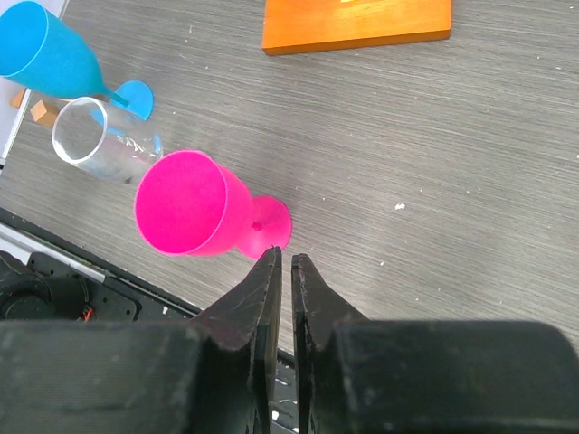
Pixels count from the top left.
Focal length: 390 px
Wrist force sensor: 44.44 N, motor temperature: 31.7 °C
Which is farther away in this picture, the surface at (45, 221) or the surface at (523, 260)? The surface at (45, 221).
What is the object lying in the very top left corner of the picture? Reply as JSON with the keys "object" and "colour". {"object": "goblet", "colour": "blue"}
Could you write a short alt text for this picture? A robot gripper hovers above a grey wood-grain surface with colourful plastic goblets and a clear cup lying on their sides.
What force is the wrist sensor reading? 44.44 N
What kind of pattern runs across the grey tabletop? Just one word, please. Woodgrain
Hey, which is nearer the camera, the pink goblet at (183, 203) or the surface at (229, 87)? The pink goblet at (183, 203).
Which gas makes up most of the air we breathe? Nitrogen
